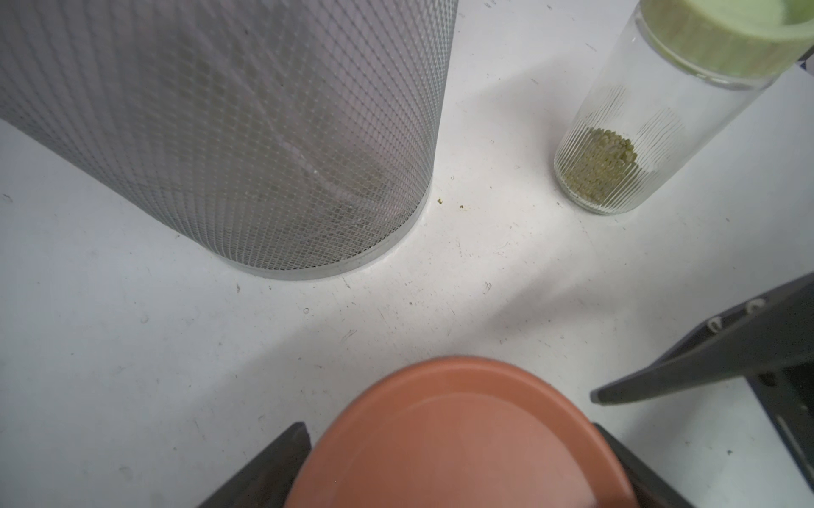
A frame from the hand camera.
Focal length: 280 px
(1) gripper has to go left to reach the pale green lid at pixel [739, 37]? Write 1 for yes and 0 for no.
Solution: 0
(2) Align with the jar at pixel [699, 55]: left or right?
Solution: Right
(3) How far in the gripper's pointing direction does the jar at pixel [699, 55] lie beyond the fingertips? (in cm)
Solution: 10.0 cm
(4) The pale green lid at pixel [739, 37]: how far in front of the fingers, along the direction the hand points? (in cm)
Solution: 9.0 cm
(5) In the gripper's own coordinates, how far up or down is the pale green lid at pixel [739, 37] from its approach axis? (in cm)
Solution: 11.8 cm up
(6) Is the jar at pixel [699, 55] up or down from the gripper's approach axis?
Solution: Up
